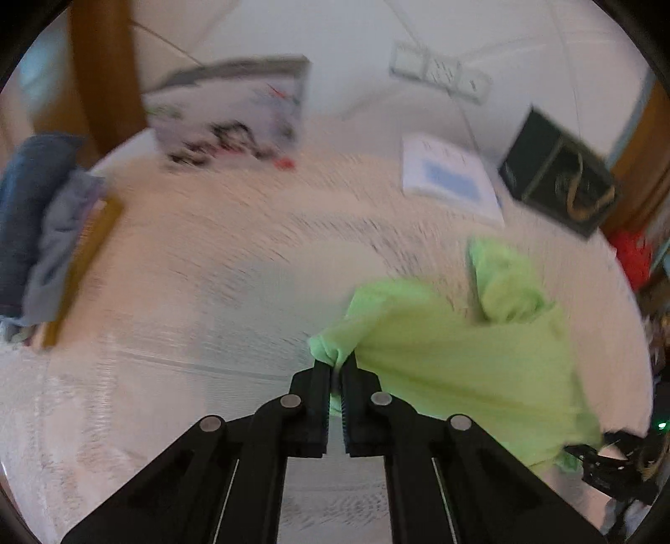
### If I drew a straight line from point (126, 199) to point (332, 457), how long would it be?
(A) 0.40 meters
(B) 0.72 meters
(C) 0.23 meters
A

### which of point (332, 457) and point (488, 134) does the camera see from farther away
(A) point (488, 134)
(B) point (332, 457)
A

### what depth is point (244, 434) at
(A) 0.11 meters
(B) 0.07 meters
B

